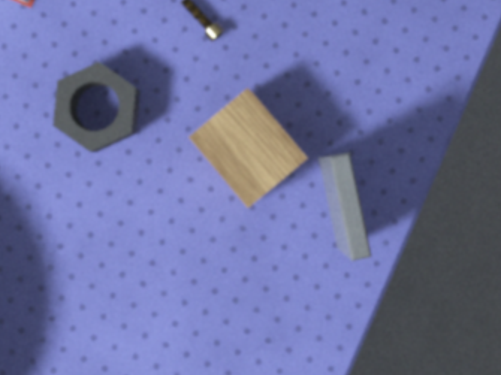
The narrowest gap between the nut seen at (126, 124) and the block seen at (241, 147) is 0.9in.
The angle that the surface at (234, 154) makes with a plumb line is 90°.
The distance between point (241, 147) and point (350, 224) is 2.3in.
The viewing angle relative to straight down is 1°.
